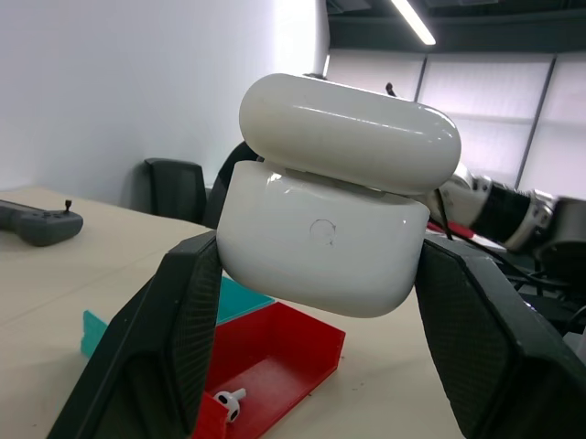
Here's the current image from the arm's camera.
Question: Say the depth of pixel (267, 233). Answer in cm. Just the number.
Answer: 8.6

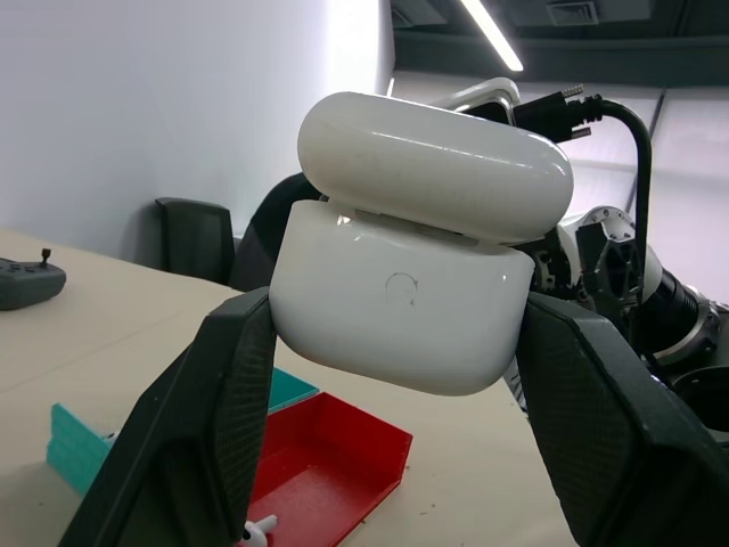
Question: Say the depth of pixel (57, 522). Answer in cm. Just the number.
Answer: 23.9

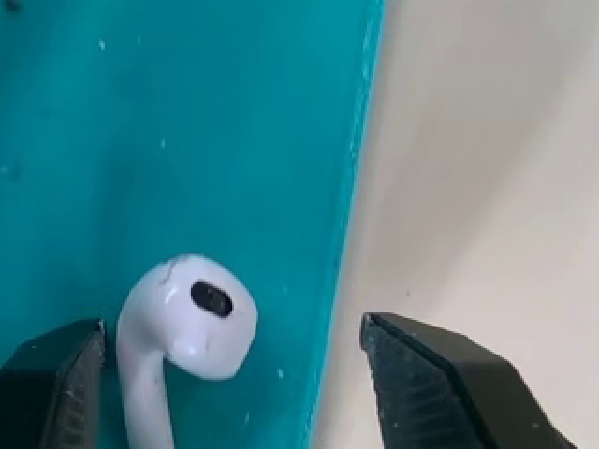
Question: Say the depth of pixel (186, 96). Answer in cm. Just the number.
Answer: 12.4

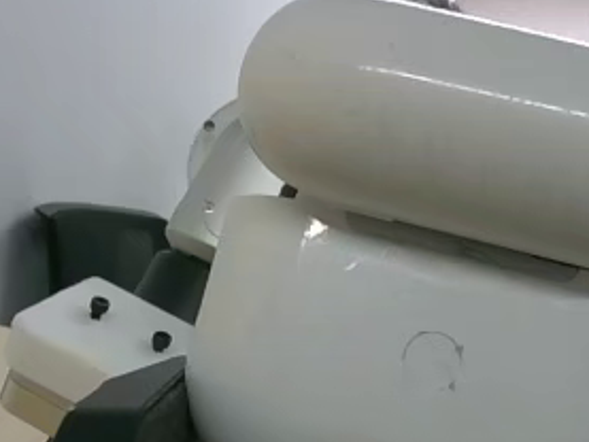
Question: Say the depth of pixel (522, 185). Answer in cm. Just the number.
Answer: 8.0

